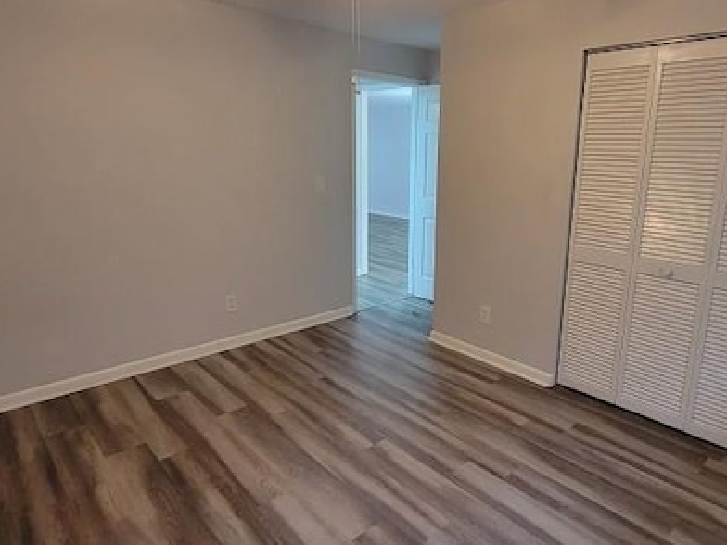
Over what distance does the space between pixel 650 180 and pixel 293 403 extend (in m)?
2.23

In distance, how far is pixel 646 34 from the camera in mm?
2200

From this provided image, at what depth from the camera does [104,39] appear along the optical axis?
278 cm

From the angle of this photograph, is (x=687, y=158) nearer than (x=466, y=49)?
Yes

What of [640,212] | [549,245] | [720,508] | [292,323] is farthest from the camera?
[292,323]

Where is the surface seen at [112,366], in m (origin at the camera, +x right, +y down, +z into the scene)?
(-1.46, 0.55, 3.17)

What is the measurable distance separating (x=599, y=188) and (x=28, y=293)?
3.07m

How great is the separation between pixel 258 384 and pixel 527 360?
1.66m

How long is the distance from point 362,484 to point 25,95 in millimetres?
2488

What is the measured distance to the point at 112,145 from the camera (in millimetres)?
2920

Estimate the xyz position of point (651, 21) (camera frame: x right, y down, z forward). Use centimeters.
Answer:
(139, -121, 217)

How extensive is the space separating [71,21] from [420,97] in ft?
8.69

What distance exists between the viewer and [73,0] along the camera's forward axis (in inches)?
105

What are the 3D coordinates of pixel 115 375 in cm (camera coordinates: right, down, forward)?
(-144, 60, 318)

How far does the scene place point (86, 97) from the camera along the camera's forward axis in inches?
110

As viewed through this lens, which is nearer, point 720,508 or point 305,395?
point 720,508

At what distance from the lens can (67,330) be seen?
2989mm

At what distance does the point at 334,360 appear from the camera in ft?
11.2

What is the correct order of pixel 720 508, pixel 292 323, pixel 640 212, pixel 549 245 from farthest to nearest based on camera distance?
pixel 292 323 > pixel 549 245 > pixel 640 212 > pixel 720 508

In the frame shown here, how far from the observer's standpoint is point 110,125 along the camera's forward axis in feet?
9.49

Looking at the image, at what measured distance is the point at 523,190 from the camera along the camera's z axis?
2866 mm

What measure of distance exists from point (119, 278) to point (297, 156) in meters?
1.41

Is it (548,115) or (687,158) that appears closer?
(687,158)
